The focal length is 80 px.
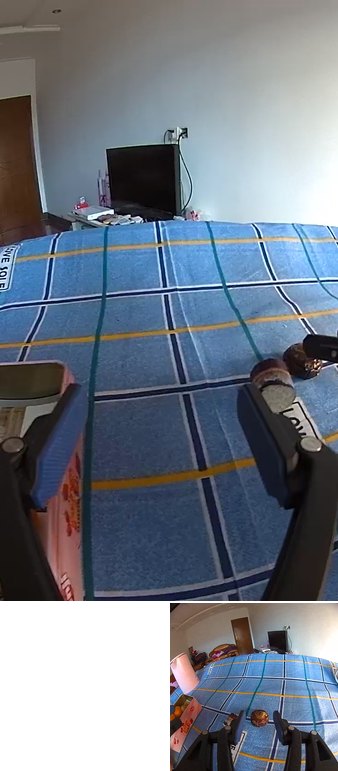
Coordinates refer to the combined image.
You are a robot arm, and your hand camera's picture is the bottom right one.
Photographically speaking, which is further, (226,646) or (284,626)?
(226,646)

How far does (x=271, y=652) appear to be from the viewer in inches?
66.31

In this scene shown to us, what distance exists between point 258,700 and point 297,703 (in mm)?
102

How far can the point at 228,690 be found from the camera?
0.869ft

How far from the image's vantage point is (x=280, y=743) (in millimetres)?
111

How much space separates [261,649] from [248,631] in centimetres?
249.1

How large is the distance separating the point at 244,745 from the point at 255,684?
0.614ft

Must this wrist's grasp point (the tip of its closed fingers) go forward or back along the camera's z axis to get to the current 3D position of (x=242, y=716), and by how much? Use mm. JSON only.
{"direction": "back", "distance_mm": 25}

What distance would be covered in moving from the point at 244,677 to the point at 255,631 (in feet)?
12.269

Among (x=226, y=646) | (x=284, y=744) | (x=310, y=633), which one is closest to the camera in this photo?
(x=284, y=744)

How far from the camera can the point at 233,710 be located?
194 mm

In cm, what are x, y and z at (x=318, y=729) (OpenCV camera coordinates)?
(13.0, 8.4, 10.2)

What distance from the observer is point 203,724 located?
0.556 ft

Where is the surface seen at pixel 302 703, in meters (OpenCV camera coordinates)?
(0.119, 0.039, 0.167)

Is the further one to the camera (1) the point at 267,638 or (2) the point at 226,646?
(2) the point at 226,646

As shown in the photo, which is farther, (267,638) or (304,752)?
(267,638)

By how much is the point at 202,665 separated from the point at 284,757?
372.7cm

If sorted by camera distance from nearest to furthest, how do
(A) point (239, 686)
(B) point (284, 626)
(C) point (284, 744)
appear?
(C) point (284, 744), (A) point (239, 686), (B) point (284, 626)

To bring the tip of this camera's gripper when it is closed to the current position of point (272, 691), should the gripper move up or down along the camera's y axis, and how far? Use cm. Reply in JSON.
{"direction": "up", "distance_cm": 3.1}

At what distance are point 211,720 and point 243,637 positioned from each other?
4.449 metres

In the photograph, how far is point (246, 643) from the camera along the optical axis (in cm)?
387.8

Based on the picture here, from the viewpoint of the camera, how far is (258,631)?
266.5 cm

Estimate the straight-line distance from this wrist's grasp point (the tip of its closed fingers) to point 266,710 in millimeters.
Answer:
55

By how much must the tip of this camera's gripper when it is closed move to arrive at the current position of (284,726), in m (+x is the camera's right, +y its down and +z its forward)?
(0.024, -0.002, -0.053)

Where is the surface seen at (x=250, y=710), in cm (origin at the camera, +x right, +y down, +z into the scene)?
(-1.0, 5.5, 18.7)

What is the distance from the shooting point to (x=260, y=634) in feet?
8.535

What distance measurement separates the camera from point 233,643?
3.615m
